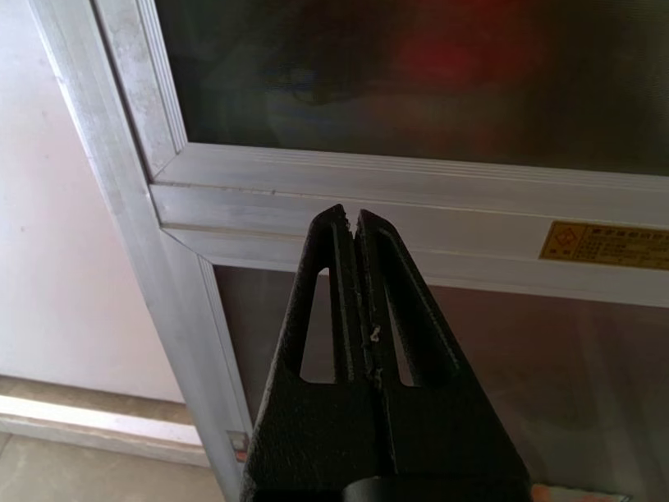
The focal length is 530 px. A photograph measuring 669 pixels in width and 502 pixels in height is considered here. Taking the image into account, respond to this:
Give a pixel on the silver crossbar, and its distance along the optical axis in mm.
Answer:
(436, 206), 339 mm

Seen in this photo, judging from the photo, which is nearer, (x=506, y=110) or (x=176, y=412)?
(x=506, y=110)

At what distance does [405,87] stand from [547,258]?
0.148 m

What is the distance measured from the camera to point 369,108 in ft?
1.013

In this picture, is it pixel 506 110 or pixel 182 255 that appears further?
pixel 182 255

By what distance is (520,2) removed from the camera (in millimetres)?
262

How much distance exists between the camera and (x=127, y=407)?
3.538 ft

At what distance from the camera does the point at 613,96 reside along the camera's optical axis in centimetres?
28.9

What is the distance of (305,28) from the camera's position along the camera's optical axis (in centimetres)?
28.1

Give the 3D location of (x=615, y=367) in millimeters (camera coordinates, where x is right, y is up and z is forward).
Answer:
(217, -90, 430)

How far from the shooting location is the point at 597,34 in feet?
0.884

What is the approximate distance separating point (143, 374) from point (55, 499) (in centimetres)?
39.8

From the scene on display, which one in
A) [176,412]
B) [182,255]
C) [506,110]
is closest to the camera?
[506,110]

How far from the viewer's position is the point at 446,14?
26.9 cm

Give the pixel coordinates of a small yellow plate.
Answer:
[625,245]

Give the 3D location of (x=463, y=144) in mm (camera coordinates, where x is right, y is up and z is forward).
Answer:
(75, 63, 318)

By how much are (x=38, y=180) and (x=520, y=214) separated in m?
0.611

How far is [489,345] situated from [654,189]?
6.75 inches

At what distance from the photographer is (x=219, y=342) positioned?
48.2 centimetres
